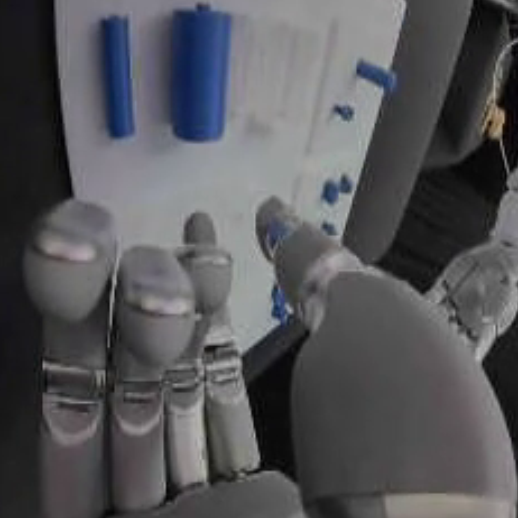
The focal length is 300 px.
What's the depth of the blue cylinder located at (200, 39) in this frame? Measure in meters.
Approx. 0.130 m.
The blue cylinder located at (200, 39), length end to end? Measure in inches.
Approx. 2.3 in.
